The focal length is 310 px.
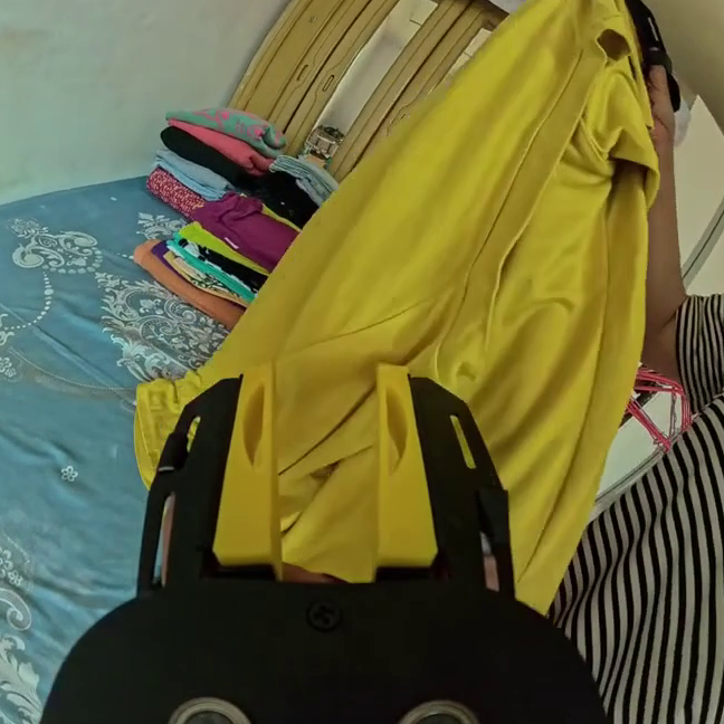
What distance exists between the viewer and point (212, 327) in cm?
74.1

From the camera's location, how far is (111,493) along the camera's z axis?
340 millimetres

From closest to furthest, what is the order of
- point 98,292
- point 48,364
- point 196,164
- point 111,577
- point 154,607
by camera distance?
point 154,607, point 111,577, point 48,364, point 98,292, point 196,164

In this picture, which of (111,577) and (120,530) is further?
(120,530)

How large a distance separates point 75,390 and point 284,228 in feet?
2.19

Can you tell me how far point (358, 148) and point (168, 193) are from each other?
3.073ft

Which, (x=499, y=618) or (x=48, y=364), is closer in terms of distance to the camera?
(x=499, y=618)

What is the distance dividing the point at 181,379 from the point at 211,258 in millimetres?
327

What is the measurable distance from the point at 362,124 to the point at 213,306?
4.142 ft

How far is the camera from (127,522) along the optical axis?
1.077 feet

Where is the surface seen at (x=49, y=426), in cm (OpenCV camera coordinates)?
(-49.5, 9.8, 33.4)

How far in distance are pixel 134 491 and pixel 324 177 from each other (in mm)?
1105

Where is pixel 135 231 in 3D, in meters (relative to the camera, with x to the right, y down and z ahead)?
(-0.743, -0.453, 0.829)

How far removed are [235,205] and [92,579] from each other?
0.85m

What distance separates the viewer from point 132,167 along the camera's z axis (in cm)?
102.3

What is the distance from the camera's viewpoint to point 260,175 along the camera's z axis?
1131 millimetres

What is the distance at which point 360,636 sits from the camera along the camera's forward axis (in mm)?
42

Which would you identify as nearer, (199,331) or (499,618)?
(499,618)

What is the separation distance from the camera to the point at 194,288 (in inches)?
28.62

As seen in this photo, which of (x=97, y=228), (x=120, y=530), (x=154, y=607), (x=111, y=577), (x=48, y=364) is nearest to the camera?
(x=154, y=607)

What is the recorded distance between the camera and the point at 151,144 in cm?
103.8

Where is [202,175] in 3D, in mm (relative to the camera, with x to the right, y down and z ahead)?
(-613, -759, 1030)

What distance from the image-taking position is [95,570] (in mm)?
251
